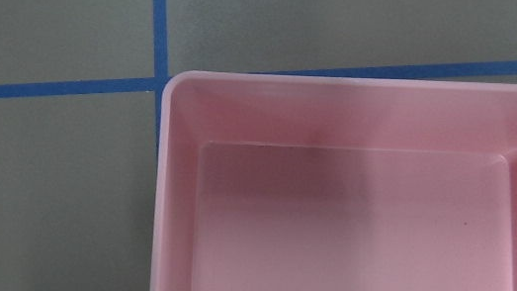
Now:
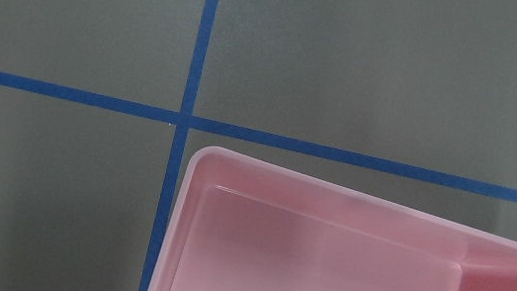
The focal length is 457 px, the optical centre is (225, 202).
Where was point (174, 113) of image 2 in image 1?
[149, 79]
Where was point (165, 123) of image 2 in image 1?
[143, 92]
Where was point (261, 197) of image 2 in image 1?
[263, 139]
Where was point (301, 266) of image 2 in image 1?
[328, 203]
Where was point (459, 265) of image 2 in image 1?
[502, 156]
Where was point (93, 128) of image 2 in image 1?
[70, 117]
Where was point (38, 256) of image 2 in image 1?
[46, 265]
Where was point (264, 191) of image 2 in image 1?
[263, 127]
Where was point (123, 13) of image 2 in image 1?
out of view
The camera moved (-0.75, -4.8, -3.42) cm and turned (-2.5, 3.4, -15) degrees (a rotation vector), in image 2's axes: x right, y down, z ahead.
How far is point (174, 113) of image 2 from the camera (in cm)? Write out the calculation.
Same point in image 1: (149, 79)
Lens distortion: small
Corrected for the turn = (149, 79) rotated by (2.5, -3.4, 15) degrees = (158, 37)
Parallax in y = 37 - 113 = -76 px
Pixels from centre = 37 - 202 = -165 px
Depth = (focal length * move down - pixels from centre * move ahead) / parallax = (457 * (-4.8) - (-165) * (-3.42)) / (-76) = (-2193.6 - 564.3) / (-76) = -2757.9 / (-76) = 36.3 cm
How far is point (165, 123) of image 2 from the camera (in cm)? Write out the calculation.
Same point in image 1: (143, 92)
Lens distortion: small
Corrected for the turn = (143, 92) rotated by (2.5, -3.4, 15) degrees = (149, 48)
Parallax in y = 48 - 123 = -75 px
Pixels from centre = 48 - 202 = -154 px
Depth = (focal length * move down - pixels from centre * move ahead) / parallax = (457 * (-4.8) - (-154) * (-3.42)) / (-75) = (-2193.6 - 526.68) / (-75) = -2720.28 / (-75) = 36.3 cm
